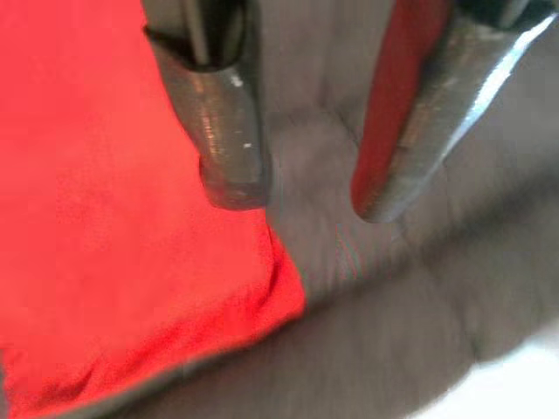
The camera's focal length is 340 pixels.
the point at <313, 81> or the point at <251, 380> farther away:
the point at <313, 81>
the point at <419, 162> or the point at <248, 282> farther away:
the point at <248, 282>
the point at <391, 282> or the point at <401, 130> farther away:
the point at <391, 282>
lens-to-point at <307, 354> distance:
47.5 cm
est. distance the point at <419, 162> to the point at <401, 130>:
0.9 cm
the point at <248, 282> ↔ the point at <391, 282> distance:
23.7 cm
